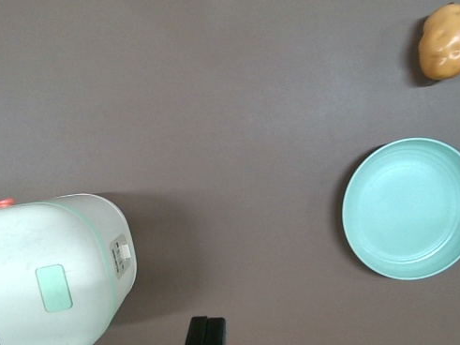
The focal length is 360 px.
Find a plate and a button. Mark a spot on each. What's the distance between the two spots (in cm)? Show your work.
Plate: at (413, 198), depth ≈ 50.6 cm
Button: at (53, 286), depth ≈ 33.4 cm
Difference in the image plane ≈ 42.9 cm
Depth difference = 50.6 - 33.4 = 17.2 cm
Total distance = sqrt(difference in the image plane^2 + depth difference^2) = sqrt(42.9^2 + 17.2^2) = 46.2 cm
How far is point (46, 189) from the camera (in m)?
0.501
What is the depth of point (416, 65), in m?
0.493
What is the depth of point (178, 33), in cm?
47.9
